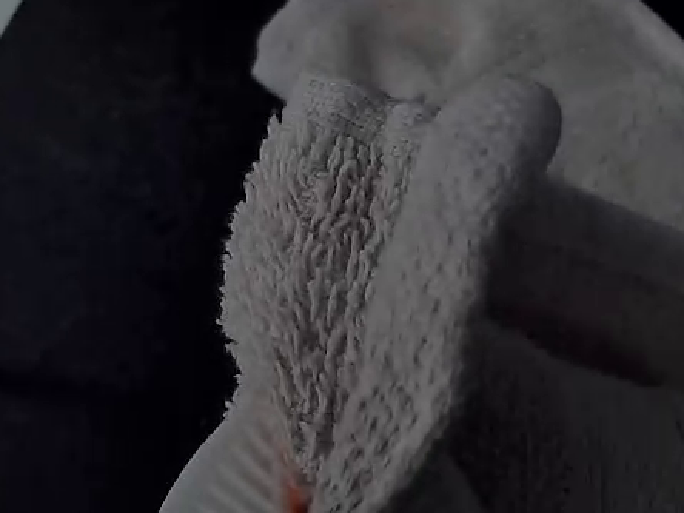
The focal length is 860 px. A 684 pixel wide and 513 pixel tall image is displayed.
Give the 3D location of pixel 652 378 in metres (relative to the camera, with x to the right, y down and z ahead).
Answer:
(0.061, 0.024, 0.154)

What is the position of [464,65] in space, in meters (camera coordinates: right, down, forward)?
(0.035, -0.055, 0.238)

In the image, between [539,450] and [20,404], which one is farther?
[20,404]

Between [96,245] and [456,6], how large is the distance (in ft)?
0.593

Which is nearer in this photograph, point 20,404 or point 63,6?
point 20,404

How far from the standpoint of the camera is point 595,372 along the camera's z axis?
0.512 feet

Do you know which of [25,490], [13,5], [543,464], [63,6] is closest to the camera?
[543,464]

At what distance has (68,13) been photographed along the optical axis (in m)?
0.412

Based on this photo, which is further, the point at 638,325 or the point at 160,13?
the point at 160,13

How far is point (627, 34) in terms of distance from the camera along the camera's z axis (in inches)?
8.83

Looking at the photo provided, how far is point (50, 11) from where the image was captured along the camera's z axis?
0.426 m

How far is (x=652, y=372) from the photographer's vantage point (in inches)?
6.07

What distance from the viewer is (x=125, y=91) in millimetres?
360

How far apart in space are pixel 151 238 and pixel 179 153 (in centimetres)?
3.5

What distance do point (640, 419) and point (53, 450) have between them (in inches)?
10.01

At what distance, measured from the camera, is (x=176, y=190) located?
1.056 ft

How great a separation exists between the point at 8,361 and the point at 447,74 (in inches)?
9.50

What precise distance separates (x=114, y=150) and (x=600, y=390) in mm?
258

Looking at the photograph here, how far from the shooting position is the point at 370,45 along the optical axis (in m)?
0.249

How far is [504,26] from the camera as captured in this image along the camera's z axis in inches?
9.45

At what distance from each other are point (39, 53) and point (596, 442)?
1.220ft

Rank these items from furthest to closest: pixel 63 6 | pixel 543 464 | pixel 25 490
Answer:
1. pixel 63 6
2. pixel 25 490
3. pixel 543 464

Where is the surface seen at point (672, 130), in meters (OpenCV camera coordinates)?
(0.089, -0.034, 0.210)
